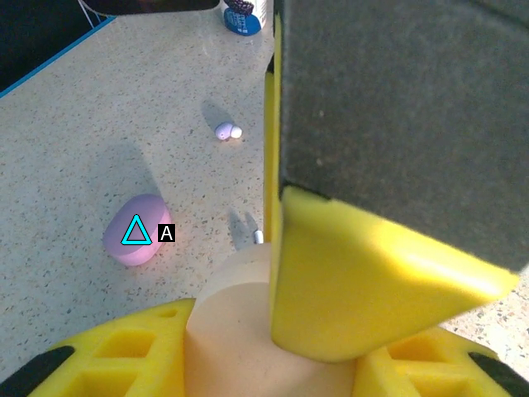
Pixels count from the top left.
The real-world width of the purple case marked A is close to 4.4 centimeters.
